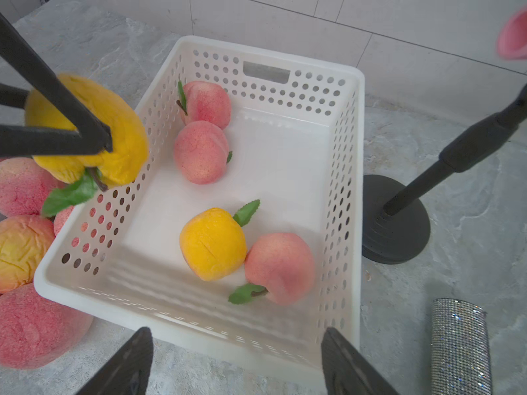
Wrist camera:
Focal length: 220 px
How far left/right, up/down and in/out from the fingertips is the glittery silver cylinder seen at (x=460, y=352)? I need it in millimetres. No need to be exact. To get to the glittery silver cylinder seen at (x=460, y=352): 206 mm to the right, 113 mm down and 67 mm forward.
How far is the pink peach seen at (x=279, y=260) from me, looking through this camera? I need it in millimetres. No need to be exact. Its depth is about 205 mm.
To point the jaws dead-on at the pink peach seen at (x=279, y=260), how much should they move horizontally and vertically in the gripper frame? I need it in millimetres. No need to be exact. The alignment correction needed for the pink peach seen at (x=279, y=260) in the end effector's frame is 39 mm to the right and 44 mm down.
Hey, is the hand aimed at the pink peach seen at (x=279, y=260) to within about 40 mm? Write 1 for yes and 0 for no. 0
